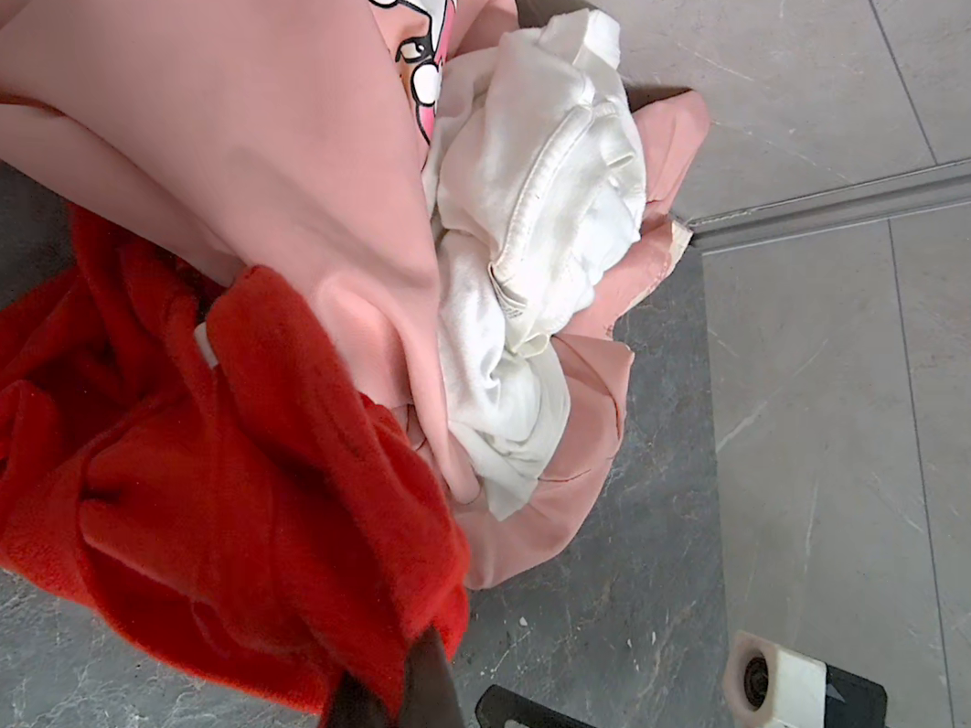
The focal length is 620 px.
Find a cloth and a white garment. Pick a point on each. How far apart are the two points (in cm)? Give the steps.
Cloth: at (229, 20), depth ≈ 20.5 cm
White garment: at (534, 176), depth ≈ 24.4 cm
Difference across the image ≈ 11.8 cm
Depth difference = 24.4 - 20.5 = 3.9 cm
Distance = √(difference across the image² + depth difference²) = √(11.8² + 3.9²) = 12.4 cm
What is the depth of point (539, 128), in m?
0.25
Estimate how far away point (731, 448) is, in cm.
74.8
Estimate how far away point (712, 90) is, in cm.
48.8
